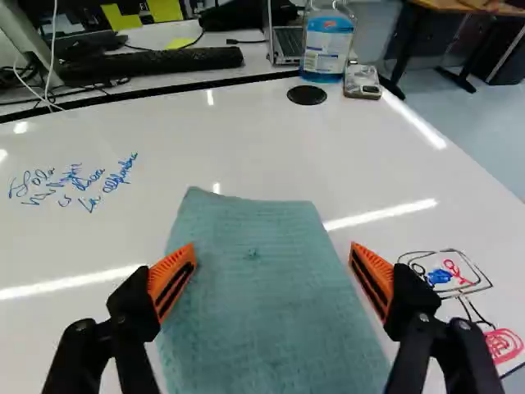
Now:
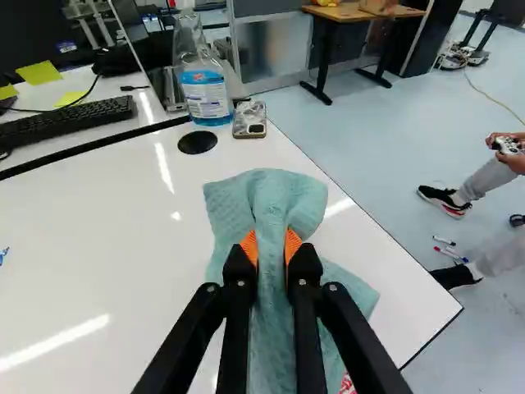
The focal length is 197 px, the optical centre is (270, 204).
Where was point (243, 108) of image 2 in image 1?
[353, 70]
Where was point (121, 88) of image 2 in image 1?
[227, 40]
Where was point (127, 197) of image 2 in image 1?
[246, 131]
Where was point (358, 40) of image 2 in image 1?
[447, 35]
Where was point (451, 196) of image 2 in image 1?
out of view
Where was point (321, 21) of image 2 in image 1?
[412, 9]
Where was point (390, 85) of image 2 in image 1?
[473, 90]
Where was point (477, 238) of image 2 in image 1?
out of view
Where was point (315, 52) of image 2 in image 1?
[396, 42]
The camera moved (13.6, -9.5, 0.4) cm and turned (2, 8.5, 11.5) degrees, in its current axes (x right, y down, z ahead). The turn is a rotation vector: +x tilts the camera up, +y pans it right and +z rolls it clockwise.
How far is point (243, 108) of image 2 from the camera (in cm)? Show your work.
Match in image 1: (353, 70)
Lens distortion: small
Corrected for the turn = (353, 70) rotated by (-2, -8.5, -11.5) degrees = (294, 75)
Disparity in x = 294 − 243 = 51 px
Pixels from centre = 294 − 270 = 24 px
Depth = (focal length × move right − pixels from centre × move ahead) ÷ disparity = (197 × 13.6 − 24 × 0.4) ÷ 51 = (2679.2 − 9.6) ÷ 51 = 2669.6 ÷ 51 = 52.3 cm
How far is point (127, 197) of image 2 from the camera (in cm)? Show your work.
Match in image 1: (246, 131)
Lens distortion: small
Corrected for the turn = (246, 131) rotated by (-2, -8.5, -11.5) degrees = (202, 146)
Disparity in x = 202 − 127 = 75 px
Pixels from centre = 202 − 270 = -68 px
Depth = (focal length × move right − pixels from centre × move ahead) ÷ disparity = (197 × 13.6 − (-68) × 0.4) ÷ 75 = (2679.2 − (-27.2)) ÷ 75 = 2706.4 ÷ 75 = 36.1 cm
